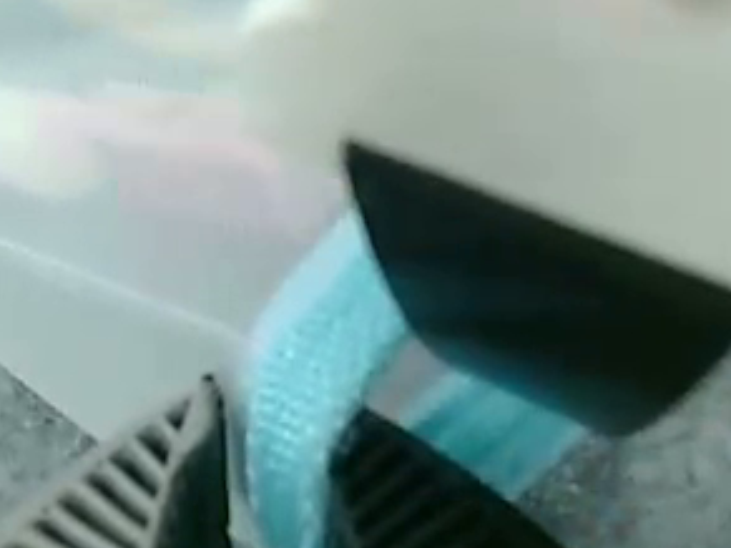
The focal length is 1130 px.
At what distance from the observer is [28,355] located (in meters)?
0.229

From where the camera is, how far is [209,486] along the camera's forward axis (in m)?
0.119

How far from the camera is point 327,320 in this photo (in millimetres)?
114

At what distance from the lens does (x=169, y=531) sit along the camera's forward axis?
0.104 m

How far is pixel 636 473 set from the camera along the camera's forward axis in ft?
0.678

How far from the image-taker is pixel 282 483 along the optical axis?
4.49 inches

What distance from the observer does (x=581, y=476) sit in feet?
0.679

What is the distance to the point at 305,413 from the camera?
0.369 ft

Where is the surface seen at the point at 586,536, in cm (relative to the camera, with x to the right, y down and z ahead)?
(3.9, 4.6, 20.1)
